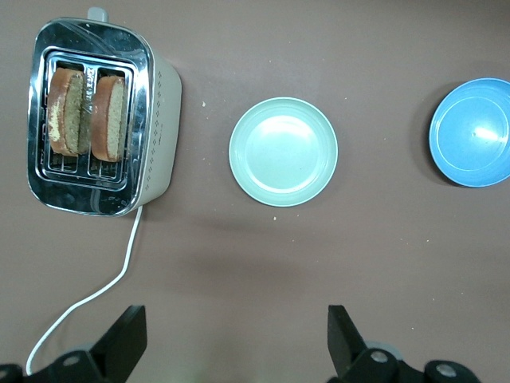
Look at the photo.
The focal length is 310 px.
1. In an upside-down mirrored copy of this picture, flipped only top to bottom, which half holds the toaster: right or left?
left
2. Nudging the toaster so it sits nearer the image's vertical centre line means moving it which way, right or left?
right
